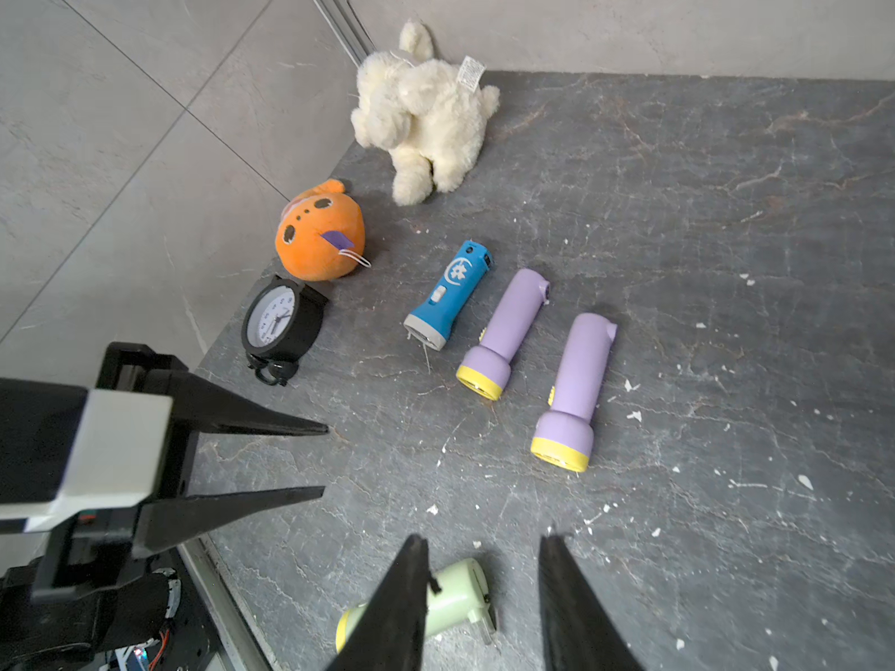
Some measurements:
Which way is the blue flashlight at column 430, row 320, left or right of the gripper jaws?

left

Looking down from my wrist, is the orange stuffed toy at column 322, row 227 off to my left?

yes

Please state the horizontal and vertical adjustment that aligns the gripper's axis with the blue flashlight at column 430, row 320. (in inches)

left by 2.4 in / down by 2.7 in

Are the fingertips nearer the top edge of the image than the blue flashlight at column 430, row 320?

no

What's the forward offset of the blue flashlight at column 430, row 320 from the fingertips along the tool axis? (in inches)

11.2 in

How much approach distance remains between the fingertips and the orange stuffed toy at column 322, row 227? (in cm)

39.3 cm

